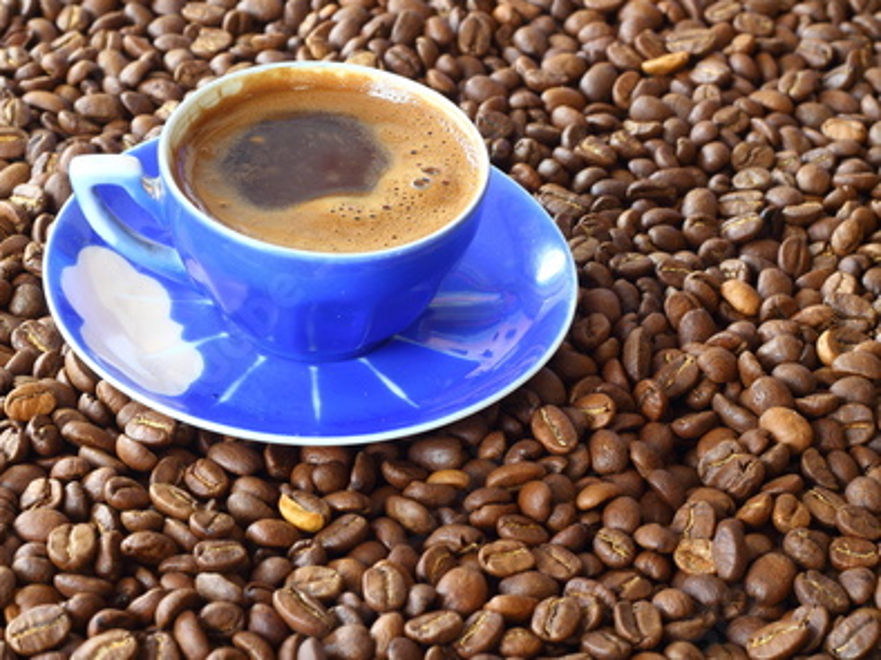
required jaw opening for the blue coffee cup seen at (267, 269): 76 millimetres
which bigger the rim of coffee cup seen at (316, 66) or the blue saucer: the blue saucer
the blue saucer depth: 371 millimetres
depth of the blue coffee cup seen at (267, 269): 352 millimetres
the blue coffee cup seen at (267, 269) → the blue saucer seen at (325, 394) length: 34 millimetres
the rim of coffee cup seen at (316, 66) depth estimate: 396 millimetres
